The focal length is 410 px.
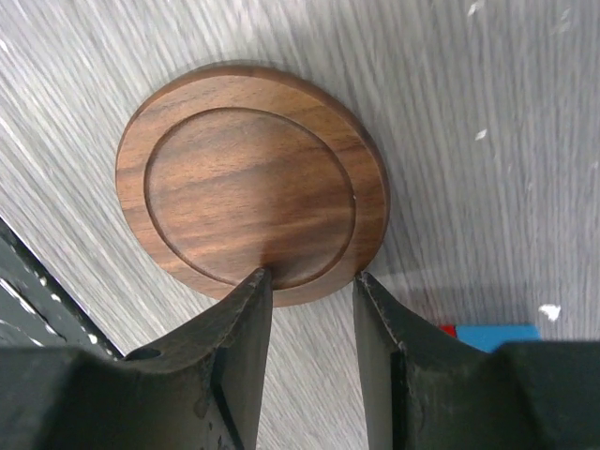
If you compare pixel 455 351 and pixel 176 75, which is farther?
pixel 176 75

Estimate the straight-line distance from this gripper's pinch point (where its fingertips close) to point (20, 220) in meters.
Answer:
0.112

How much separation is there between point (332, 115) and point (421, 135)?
0.029 m

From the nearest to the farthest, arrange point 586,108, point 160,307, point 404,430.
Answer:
point 404,430 < point 586,108 < point 160,307

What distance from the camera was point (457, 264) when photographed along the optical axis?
0.145 meters

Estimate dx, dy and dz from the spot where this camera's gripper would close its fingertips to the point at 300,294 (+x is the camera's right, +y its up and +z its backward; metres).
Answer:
(-0.004, -0.006, -0.003)

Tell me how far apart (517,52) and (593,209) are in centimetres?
6.0

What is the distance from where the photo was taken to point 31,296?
18.2cm

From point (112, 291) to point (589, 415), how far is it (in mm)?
177

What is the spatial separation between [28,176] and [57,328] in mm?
83

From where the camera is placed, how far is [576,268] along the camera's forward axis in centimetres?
14.0

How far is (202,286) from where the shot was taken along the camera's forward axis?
154 mm

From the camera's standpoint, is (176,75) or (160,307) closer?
(176,75)

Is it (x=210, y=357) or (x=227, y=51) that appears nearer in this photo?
(x=210, y=357)

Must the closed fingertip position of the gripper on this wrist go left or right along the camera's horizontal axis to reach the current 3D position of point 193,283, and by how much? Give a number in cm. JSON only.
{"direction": "left", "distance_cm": 4.4}

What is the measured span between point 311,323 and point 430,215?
0.230 feet

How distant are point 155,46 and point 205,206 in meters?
0.048

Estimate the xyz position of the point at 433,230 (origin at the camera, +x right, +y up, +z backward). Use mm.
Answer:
(46, -2, -138)

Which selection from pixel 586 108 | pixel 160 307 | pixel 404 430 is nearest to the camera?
pixel 404 430

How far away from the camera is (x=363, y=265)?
141 millimetres

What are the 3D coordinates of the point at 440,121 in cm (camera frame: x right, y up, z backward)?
(4.1, 3.0, -11.6)

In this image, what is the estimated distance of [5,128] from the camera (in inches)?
5.33

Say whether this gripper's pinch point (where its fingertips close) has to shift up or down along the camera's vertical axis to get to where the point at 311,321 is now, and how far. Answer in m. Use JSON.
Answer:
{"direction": "down", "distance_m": 0.021}

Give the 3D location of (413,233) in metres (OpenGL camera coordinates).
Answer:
(0.040, -0.003, -0.140)

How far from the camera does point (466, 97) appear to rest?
0.366 ft

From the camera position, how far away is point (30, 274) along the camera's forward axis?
0.173 m

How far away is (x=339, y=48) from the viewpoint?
10.9cm
